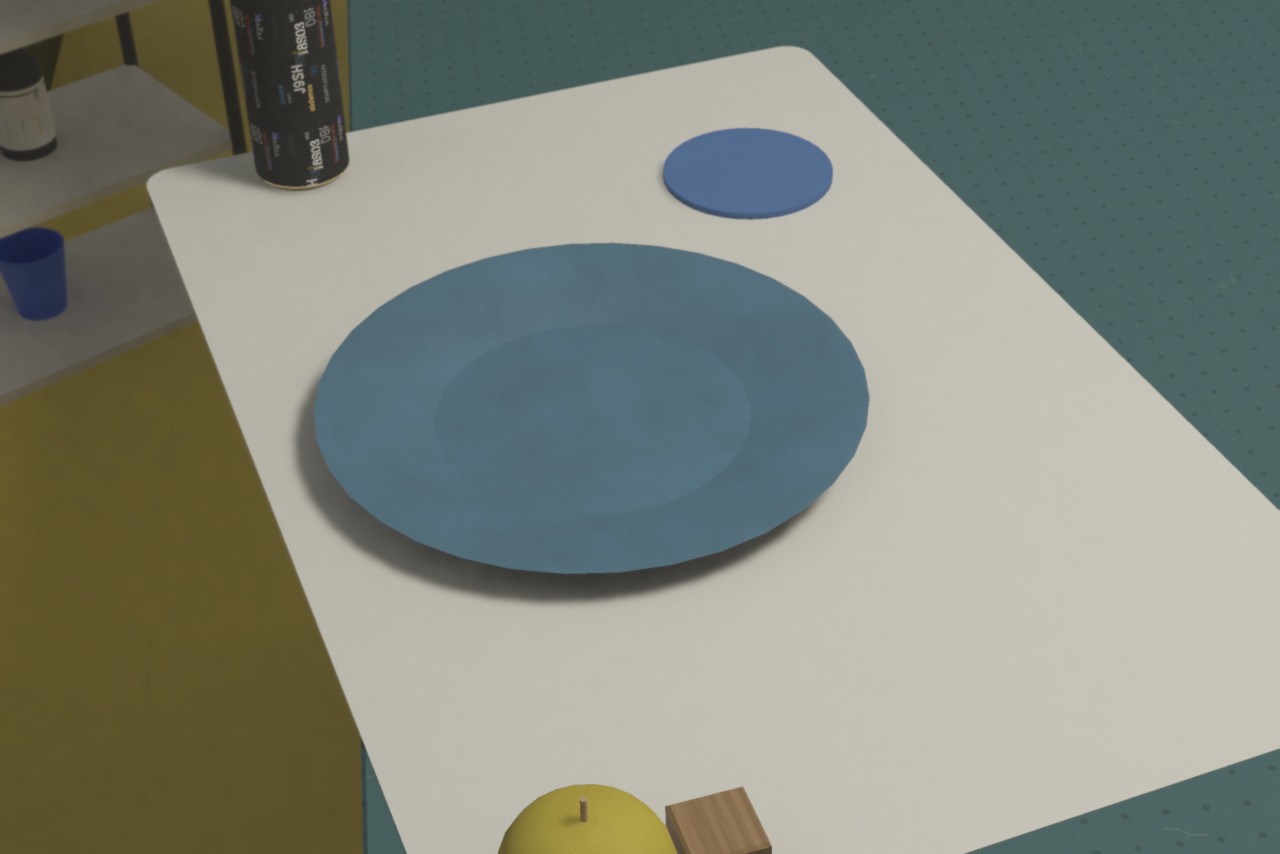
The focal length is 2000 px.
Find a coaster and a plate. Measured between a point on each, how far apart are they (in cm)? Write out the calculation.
Coaster: pixel (748, 173), depth: about 112.2 cm
Plate: pixel (591, 408), depth: about 94.9 cm
Gap across the image: about 15.7 cm
Depth gap = 112.2 - 94.9 = 17.3 cm
Straight-line distance = sqrt(gap across the image^2 + depth gap^2) = sqrt(15.7^2 + 17.3^2) = 23.4 cm
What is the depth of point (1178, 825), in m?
0.74
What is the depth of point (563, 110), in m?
1.19
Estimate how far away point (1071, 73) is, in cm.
121.9
